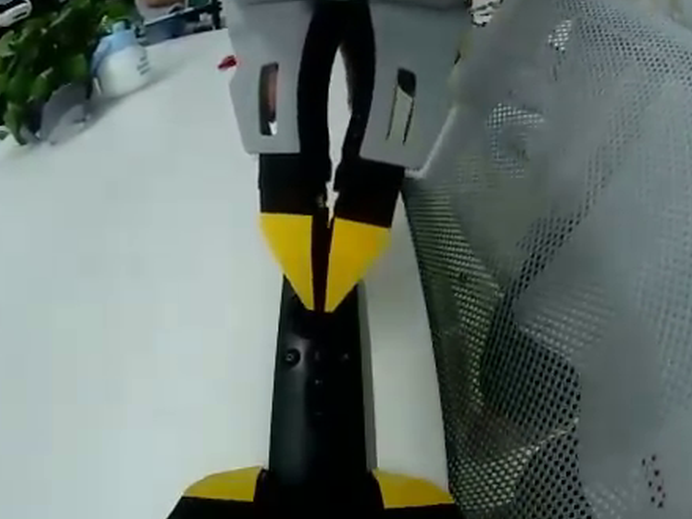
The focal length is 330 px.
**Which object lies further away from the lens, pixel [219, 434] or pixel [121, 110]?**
Pixel [121, 110].

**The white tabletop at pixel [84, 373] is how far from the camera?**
0.135 m.

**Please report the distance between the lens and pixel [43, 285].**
0.174 m.

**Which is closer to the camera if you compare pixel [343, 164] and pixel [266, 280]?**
Pixel [343, 164].

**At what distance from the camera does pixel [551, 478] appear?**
0.113 m.

